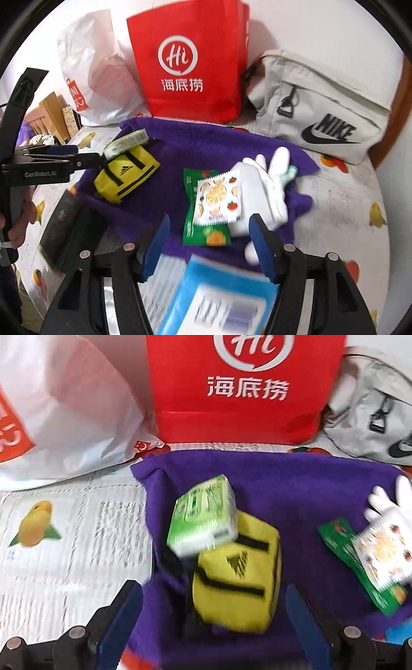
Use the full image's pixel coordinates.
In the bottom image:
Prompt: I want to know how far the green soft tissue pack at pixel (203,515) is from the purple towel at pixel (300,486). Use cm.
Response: around 15.5 cm

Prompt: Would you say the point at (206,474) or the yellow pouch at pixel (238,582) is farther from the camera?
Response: the point at (206,474)

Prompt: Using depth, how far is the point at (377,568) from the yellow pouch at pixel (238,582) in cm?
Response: around 15.0 cm

